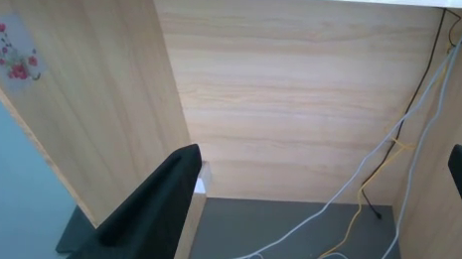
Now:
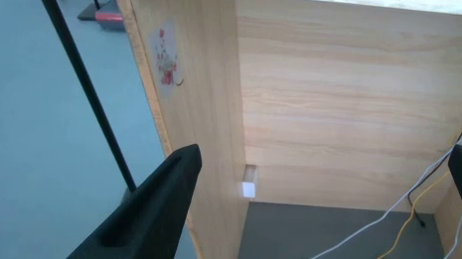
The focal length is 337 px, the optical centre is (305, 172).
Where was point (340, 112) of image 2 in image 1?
[277, 105]
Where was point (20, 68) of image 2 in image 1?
hidden
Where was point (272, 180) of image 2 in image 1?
[225, 175]
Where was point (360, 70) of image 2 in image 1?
[288, 62]
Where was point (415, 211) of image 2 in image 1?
[370, 203]
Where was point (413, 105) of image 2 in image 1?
[348, 96]
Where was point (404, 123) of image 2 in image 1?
[343, 114]
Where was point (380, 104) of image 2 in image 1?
[315, 96]
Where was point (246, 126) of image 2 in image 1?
[189, 122]
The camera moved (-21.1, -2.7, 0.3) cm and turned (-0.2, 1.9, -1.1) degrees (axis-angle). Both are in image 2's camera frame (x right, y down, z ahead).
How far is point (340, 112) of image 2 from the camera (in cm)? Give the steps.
In image 1: (277, 105)
Lens distortion: small
Corrected for the turn = (277, 105) rotated by (0.2, -1.9, 1.1) degrees = (267, 103)
Shift in x = 267 - 340 = -73 px
Pixels from centre = 267 - 305 = -38 px
Depth = (focal length · move right - pixels from centre · move ahead) / shift = (337 · (-21.1) - (-38) · 0.3) / (-73) = (-7110.7 - (-11.4)) / (-73) = -7099.3 / (-73) = 97.3 cm
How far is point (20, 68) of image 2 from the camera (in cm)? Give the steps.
In image 1: hidden, so can't triangulate
Depth by eye ≈ 178.0 cm
